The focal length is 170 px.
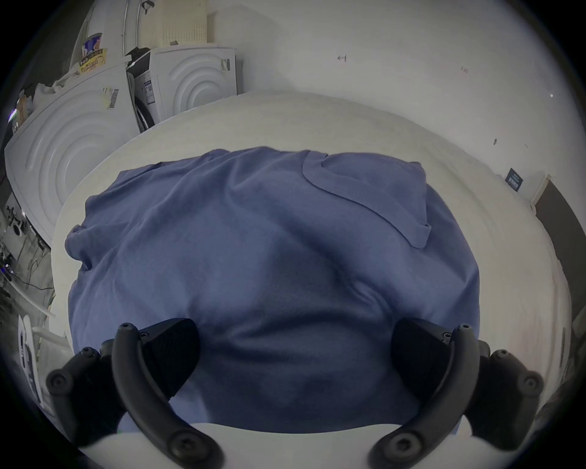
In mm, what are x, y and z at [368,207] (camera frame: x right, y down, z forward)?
(45, -17, 97)

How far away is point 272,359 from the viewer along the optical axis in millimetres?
72

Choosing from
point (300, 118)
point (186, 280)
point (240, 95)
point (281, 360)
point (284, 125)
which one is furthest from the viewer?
point (240, 95)

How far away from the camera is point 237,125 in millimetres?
276

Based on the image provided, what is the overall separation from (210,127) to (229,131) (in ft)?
0.225

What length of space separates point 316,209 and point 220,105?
0.609 meters

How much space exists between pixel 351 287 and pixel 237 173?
12.9cm

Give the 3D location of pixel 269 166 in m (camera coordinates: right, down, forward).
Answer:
(-0.019, -0.056, 0.135)

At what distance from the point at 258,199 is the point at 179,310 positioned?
0.090 metres

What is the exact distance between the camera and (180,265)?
3.96 inches

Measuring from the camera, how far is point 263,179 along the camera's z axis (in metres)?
0.121

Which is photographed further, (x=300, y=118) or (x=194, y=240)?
(x=300, y=118)

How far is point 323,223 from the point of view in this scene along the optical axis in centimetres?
9.6

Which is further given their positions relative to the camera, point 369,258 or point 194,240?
point 194,240

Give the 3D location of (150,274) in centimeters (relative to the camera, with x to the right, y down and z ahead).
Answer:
(-10.2, 2.8, 9.5)

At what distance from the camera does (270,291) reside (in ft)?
0.294

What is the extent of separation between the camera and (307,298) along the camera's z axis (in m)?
0.087

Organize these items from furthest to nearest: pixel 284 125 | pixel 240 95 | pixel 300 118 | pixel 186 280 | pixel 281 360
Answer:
pixel 240 95
pixel 300 118
pixel 284 125
pixel 186 280
pixel 281 360

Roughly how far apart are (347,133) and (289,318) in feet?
1.009

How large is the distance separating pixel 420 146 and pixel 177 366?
0.490m

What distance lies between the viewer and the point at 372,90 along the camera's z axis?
64.1cm

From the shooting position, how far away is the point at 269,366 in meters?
0.070

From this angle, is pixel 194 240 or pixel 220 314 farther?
pixel 194 240
